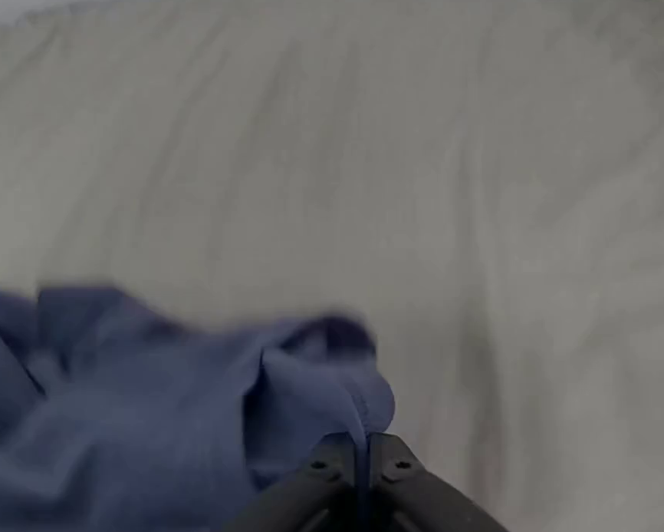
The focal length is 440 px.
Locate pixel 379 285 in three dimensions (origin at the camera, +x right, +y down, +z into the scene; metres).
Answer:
(0.026, 0.011, 0.236)

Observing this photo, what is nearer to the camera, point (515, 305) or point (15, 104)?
point (515, 305)

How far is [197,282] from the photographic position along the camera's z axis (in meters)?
0.247

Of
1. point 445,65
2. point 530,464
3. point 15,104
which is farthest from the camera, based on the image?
point 15,104

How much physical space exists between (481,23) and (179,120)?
0.371 m

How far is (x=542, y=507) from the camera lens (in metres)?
0.158

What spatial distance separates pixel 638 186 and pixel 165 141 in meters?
0.370

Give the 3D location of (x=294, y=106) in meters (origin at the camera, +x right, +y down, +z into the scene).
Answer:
(-0.033, -0.133, 0.348)

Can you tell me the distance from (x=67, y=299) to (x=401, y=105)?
28.1cm

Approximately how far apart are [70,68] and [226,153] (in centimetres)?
36.3

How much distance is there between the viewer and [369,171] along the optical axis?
29.0 cm

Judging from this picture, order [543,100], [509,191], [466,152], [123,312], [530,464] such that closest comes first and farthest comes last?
[530,464] < [123,312] < [509,191] < [466,152] < [543,100]

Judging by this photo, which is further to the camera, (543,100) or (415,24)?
(415,24)

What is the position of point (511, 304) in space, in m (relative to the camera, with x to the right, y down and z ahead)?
(0.096, 0.021, 0.220)

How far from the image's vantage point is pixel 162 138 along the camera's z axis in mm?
338

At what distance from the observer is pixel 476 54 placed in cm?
39.2

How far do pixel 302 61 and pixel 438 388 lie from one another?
341 mm

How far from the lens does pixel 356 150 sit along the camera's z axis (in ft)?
1.000

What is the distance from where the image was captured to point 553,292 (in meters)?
0.221

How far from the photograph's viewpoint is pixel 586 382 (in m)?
0.189

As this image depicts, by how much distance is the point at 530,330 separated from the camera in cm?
20.9

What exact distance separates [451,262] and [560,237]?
0.074 metres
